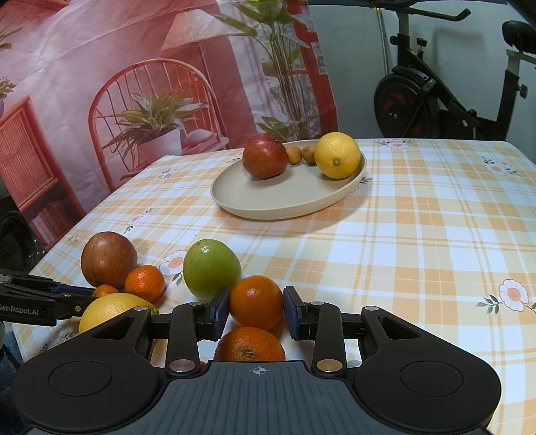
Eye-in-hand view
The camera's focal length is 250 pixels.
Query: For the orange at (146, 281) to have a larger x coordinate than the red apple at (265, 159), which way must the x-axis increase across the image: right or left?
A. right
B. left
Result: B
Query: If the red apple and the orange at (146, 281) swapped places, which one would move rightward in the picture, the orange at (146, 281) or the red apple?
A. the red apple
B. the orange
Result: B
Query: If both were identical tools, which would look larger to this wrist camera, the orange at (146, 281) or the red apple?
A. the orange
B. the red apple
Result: A
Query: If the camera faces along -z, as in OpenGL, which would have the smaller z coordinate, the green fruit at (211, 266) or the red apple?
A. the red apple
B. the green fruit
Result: A
